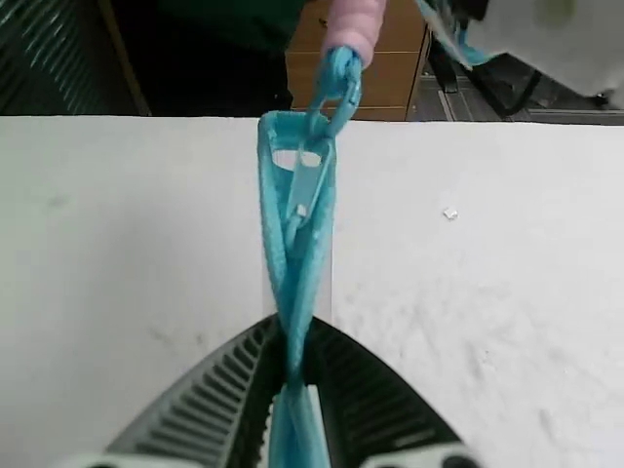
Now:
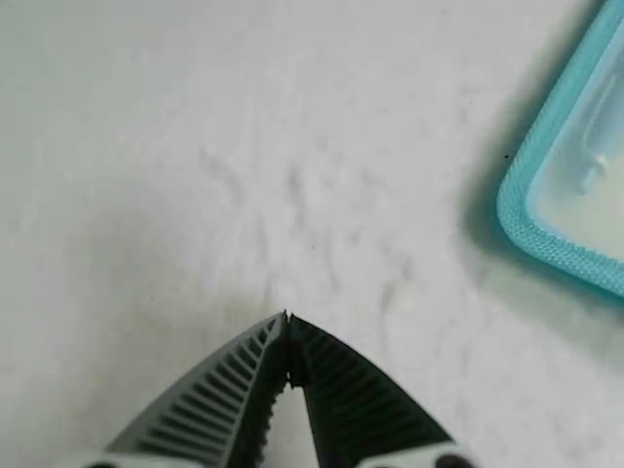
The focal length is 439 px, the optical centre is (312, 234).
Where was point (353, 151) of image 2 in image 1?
[228, 316]
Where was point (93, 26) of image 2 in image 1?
[70, 250]
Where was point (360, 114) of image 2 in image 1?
[231, 296]
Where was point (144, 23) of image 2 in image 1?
[104, 248]
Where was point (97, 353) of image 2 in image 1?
[101, 437]
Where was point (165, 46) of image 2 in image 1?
[119, 262]
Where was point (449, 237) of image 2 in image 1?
hidden
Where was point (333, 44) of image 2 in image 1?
[215, 259]
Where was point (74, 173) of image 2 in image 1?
[72, 341]
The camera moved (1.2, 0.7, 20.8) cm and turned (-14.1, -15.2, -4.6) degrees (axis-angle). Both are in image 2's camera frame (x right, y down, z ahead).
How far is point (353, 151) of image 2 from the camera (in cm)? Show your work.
Same point in image 1: (228, 316)
Lens distortion: small
With the camera's turn undone = (228, 316) rotated by (14.1, 15.2, 4.6) degrees = (345, 204)
Parallax in y = 204 − 151 = 53 px
Pixels from centre = 204 − 234 = -30 px
Depth = (focal length × move down − pixels from centre × move ahead) / parallax = (439 × 0.7 − (-30) × 20.8) / 53 = (307.3 − (-624)) / 53 = 931.3 / 53 = 17.6 cm
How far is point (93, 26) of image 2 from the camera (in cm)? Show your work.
Same point in image 1: (70, 250)
Lens distortion: small
With the camera's turn undone = (70, 250) rotated by (14.1, 15.2, 4.6) degrees = (205, 130)
Parallax in x = 205 − 93 = 112 px
Pixels from centre = 205 − 312 = -107 px
Depth = (focal length × move right − pixels from centre × move ahead) / parallax = (439 × 1.2 − (-107) × 20.8) / 112 = (526.8 − (-2225.6)) / 112 = 2752.4 / 112 = 24.6 cm
